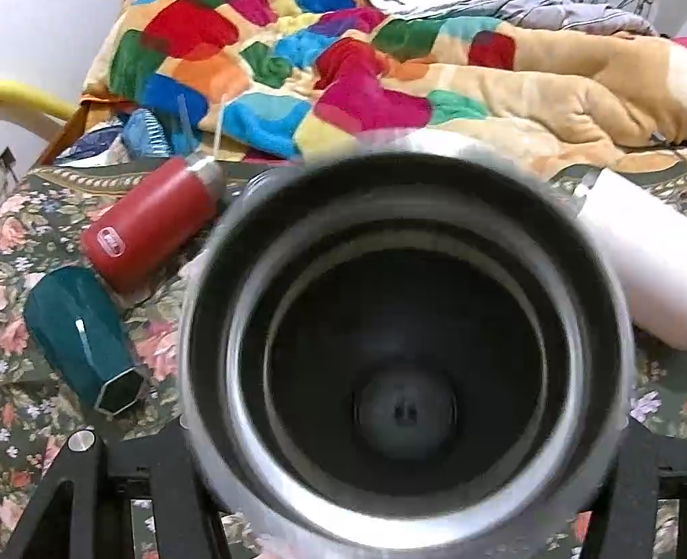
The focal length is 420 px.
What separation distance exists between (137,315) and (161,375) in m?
0.06

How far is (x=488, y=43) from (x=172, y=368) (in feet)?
2.22

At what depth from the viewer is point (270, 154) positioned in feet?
1.79

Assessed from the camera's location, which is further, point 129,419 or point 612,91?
point 612,91

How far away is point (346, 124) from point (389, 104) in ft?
0.30

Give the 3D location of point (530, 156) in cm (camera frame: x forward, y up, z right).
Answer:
(48.8, 15.9, 24.5)

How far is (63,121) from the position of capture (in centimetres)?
114.0

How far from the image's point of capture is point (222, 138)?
1.776ft

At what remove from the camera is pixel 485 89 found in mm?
558

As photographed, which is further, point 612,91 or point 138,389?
point 612,91

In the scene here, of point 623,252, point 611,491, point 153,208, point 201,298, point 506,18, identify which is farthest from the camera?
point 506,18

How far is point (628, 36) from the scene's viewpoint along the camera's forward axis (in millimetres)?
522

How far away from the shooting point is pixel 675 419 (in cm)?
21.3

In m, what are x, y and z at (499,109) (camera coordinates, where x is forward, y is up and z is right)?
(0.548, 0.253, 0.228)

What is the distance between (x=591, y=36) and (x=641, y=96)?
0.14 metres

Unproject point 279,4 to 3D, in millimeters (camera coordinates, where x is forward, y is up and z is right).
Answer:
(723, 564, -156)

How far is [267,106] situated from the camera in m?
0.55

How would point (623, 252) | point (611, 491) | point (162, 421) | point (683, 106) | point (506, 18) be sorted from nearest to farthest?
point (611, 491)
point (623, 252)
point (162, 421)
point (683, 106)
point (506, 18)

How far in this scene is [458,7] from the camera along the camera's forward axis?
25.71 inches

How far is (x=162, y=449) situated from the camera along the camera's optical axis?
0.250 feet

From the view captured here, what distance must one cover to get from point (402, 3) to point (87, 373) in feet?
2.89

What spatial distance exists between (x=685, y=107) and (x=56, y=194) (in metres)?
0.98

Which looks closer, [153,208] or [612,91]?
[153,208]
